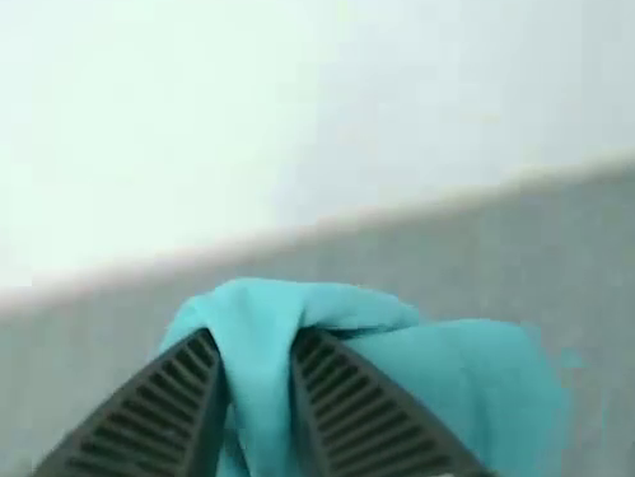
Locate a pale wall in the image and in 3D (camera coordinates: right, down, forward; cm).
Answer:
(271, 46), at (-3.2, -13.4, 39.8)

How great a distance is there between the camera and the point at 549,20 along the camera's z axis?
17.76 inches

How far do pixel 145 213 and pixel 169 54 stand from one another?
0.150 metres

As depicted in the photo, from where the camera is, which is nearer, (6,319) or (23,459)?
(23,459)

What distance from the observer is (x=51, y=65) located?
1.204 ft

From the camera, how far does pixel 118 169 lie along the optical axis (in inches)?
17.49

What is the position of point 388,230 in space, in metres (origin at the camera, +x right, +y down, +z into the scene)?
(0.069, -0.007, 0.560)

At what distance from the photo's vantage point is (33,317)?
512mm

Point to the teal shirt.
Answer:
(451,384)

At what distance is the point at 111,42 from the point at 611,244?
1.471 feet

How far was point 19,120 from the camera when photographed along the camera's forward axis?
39.1cm

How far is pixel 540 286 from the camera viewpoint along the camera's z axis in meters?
0.501

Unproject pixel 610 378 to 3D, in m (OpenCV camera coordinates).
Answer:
(0.215, 0.103, 0.437)

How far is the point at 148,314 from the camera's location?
508mm

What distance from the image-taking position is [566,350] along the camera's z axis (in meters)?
0.455

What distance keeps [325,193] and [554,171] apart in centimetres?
23.9

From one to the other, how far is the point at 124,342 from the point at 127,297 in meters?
0.051

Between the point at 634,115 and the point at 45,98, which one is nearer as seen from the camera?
the point at 45,98
